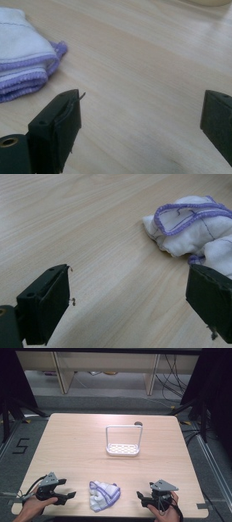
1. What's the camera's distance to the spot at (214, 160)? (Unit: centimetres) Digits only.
12.3
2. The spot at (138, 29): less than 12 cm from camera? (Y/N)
N
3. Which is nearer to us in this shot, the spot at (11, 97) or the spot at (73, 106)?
spot at (73, 106)
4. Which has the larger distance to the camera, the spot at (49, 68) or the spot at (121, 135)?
spot at (49, 68)
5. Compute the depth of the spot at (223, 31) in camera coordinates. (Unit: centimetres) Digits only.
18.9
